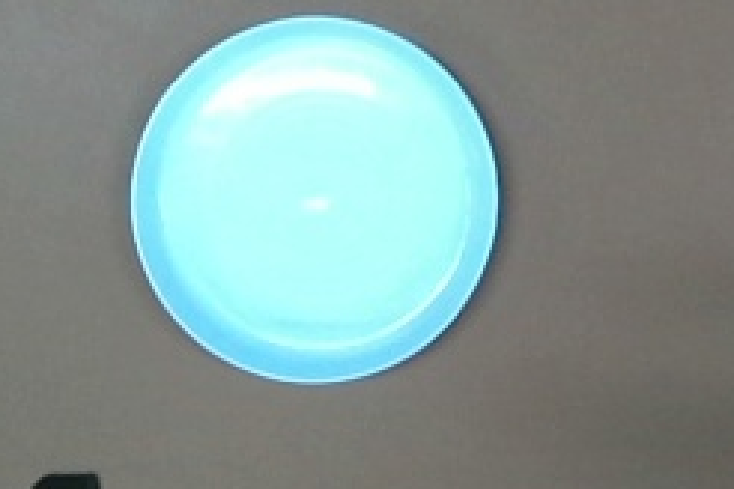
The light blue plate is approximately 184mm in width.
